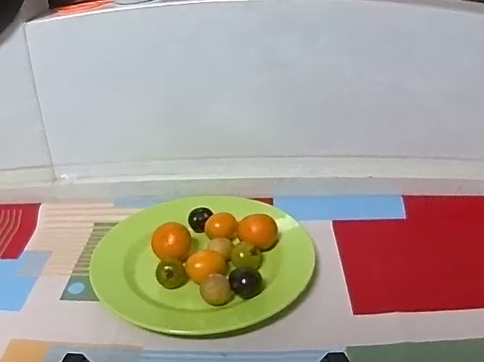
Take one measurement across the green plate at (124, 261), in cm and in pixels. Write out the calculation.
True size: about 21.8 cm
Edge pixels: (90, 266), (314, 266)
Size in pixels = 314 - 90 = 224 px
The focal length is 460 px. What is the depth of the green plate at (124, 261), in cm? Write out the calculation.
Distance = focal length * true size / size in pixels = 460 * 21.8 / 224 = 44.8 cm
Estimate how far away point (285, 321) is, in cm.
39.2
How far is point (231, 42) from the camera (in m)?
0.459
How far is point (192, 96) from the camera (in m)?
0.498
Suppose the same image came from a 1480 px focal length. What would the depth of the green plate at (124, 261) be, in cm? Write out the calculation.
Distance = focal length * true size / size in pixels = 1480 * 21.8 / 224 = 144.0 cm
